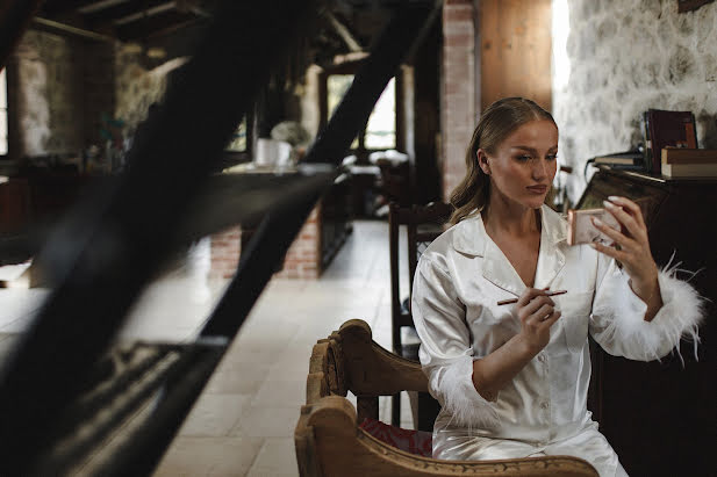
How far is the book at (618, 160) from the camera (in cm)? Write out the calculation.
Edge pixels: (592, 160), (645, 160)
True span ≈ 20.3 cm
Apparent span = 645 - 592 = 53 px
Focal length ≈ 690 px
Distance from the camera = focal length × true span / apparent span = 690 × 20.3 / 53 = 264.3 cm
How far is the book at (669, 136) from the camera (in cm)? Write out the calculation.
Edge pixels: (659, 109), (659, 174)
True span ≈ 21.8 cm
Apparent span = 174 - 109 = 65 px
Distance from the camera = focal length × true span / apparent span = 690 × 21.8 / 65 = 231.4 cm
